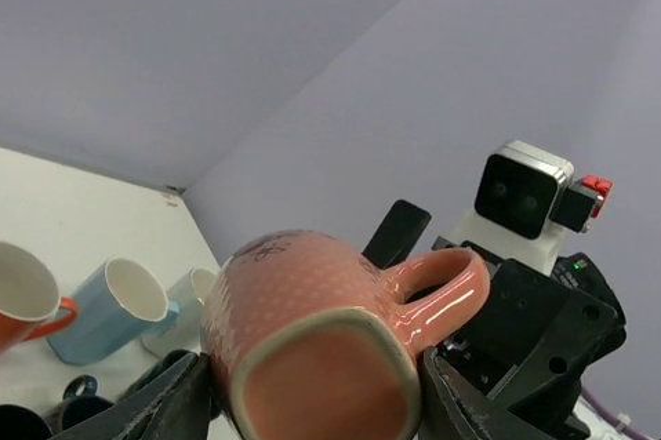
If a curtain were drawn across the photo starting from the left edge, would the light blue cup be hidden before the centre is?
Yes

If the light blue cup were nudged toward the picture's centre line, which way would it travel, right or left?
Right

